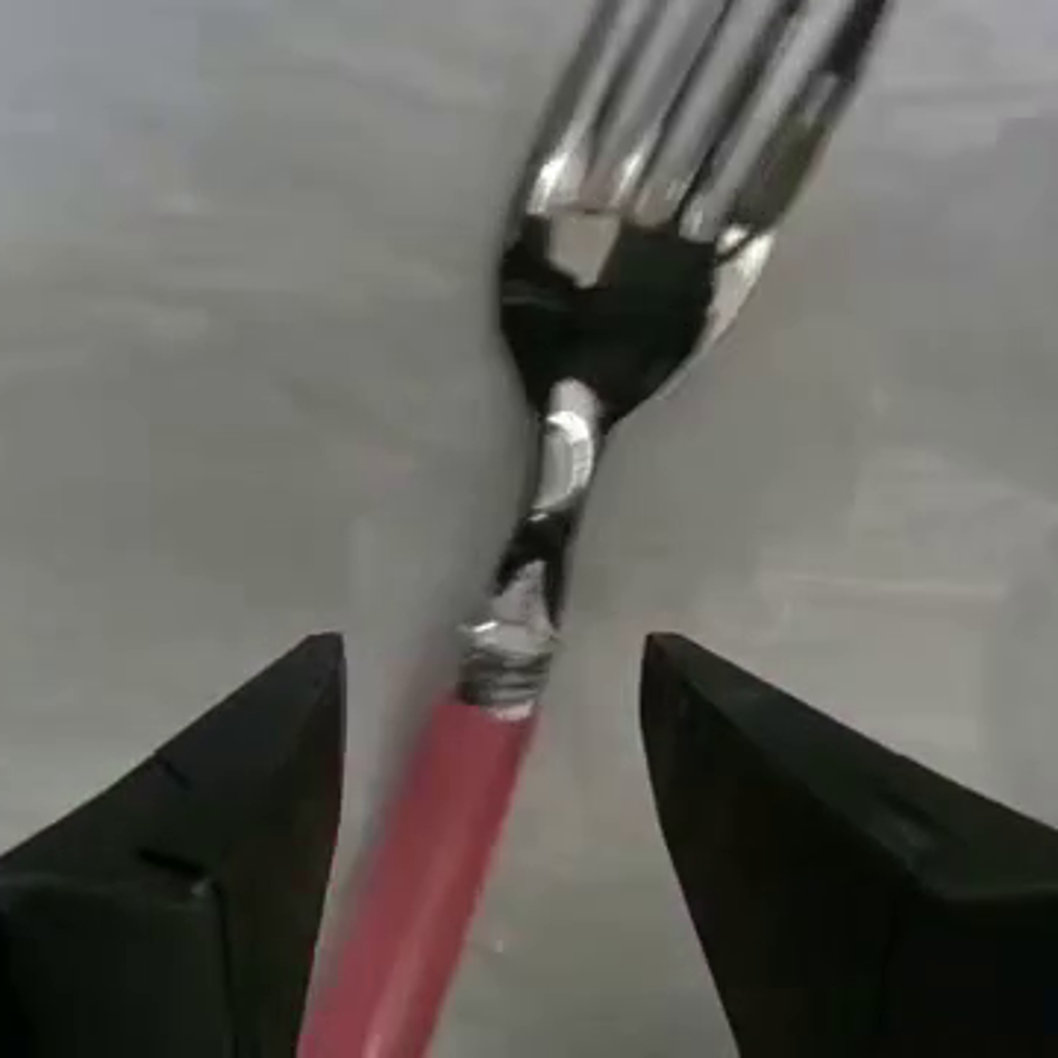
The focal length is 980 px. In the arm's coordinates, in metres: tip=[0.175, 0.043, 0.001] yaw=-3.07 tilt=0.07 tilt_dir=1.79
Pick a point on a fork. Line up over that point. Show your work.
Fork: at (556, 504)
Going straight down, the gripper lands at: (511, 559)
Error right in the picture ≈ 0.006 m
Error up in the picture ≈ 0.009 m
Picture right, in the arm's axes = (cos(yaw), sin(yaw)) = (cos(-3.07), sin(-3.07)) = (-0.997, -0.072)
Picture up, in the arm's axes = (-sin(yaw), cos(yaw)) = (0.072, -0.997)
Move = error right * picture right + error up * picture up = 0.006 * (-0.997, -0.072) + 0.009 * (0.072, -0.997) = (-0.005, -0.009) m
Target = tip + move = (0.175, 0.043) + (-0.005, -0.009) = (0.170, 0.034) m
Length of the move = sqrt((-0.005)^2 + (-0.009)^2) = 0.010 m
Lined up before moving (within 0.02 m)? 0.010 < 0.02, so yes
